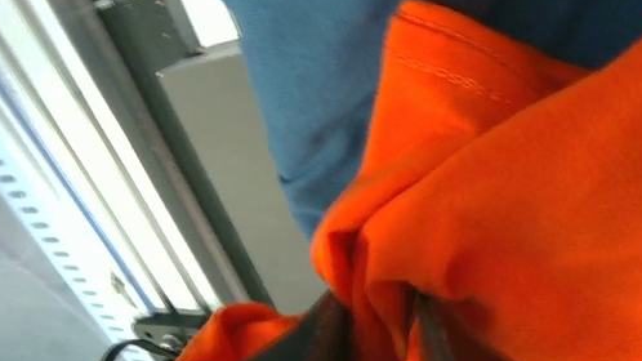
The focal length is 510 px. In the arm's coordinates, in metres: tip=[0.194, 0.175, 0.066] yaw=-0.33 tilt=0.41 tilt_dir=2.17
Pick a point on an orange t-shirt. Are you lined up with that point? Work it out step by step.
Orange t-shirt: pixel (578, 219)
Going straight down, the gripper lands at: (381, 297)
Offset right in the picture ≈ 0.048 m
Offset up in the picture ≈ 0.038 m
Picture right, in the arm's axes = (cos(yaw), sin(yaw)) = (cos(-0.33), sin(-0.33)) = (0.946, -0.324)
Picture up, in the arm's axes = (-sin(yaw), cos(yaw)) = (0.324, 0.946)
Move = offset right × picture right + offset up × picture up = 0.048 × (0.946, -0.324) + 0.038 × (0.324, 0.946) = (0.058, 0.020) m
Target = tip + move = (0.194, 0.175) + (0.058, 0.020) = (0.252, 0.195) m
Length of the move = √(0.058² + 0.020²) = 0.061 m
Lined up (within 0.02 m)? 0.061 ≥ 0.02, so no
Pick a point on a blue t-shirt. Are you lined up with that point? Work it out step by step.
Blue t-shirt: pixel (333, 65)
Going straight down, the gripper lands at: (381, 297)
Offset right in the picture ≈ -0.018 m
Offset up in the picture ≈ 0.062 m
Picture right, in the arm's axes = (cos(yaw), sin(yaw)) = (cos(-0.33), sin(-0.33)) = (0.946, -0.324)
Picture up, in the arm's axes = (-sin(yaw), cos(yaw)) = (0.324, 0.946)
Move = offset right × picture right + offset up × picture up = -0.018 × (0.946, -0.324) + 0.062 × (0.324, 0.946) = (0.003, 0.064) m
Target = tip + move = (0.194, 0.175) + (0.003, 0.064) = (0.197, 0.239) m
Length of the move = √(0.003² + 0.064²) = 0.064 m
Lined up (within 0.02 m)? 0.064 ≥ 0.02, so no
